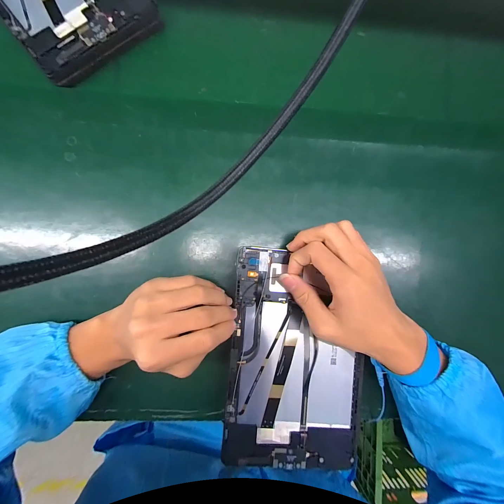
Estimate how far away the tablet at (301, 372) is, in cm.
27.9
